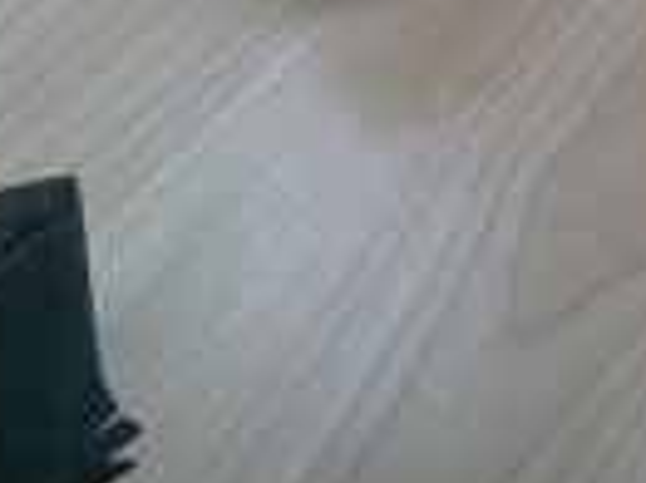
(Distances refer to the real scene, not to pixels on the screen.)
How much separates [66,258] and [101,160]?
65 millimetres

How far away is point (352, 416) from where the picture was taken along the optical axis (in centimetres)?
12.6

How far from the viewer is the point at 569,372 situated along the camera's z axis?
0.126 meters

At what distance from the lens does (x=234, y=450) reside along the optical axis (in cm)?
12.5

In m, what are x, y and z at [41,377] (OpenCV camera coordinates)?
(-0.021, 0.010, 0.087)

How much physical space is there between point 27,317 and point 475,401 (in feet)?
0.192

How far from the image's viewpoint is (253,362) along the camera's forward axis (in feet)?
0.431

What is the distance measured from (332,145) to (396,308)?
0.028 meters

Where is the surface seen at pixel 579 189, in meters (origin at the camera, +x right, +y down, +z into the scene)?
(0.035, -0.007, 0.143)

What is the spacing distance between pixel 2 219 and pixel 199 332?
50mm

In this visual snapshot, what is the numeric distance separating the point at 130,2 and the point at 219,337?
6.4 centimetres

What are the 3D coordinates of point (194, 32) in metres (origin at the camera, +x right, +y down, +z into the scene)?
(-0.019, -0.032, 0.166)

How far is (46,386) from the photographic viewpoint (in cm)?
8.7

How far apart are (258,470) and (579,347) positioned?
0.040 m

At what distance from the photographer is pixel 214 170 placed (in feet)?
0.491

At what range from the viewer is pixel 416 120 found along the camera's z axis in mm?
152

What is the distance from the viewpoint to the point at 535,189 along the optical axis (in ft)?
0.470

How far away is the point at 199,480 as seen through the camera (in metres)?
0.123
